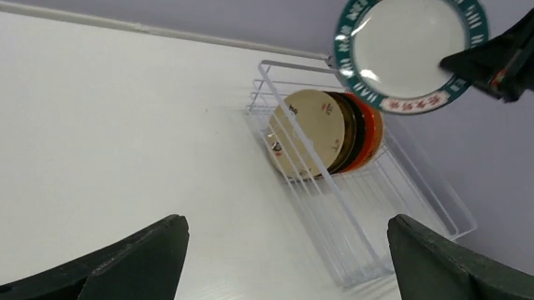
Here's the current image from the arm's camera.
claw tip to the plate near (x=414, y=16) distance:
17.2 in.
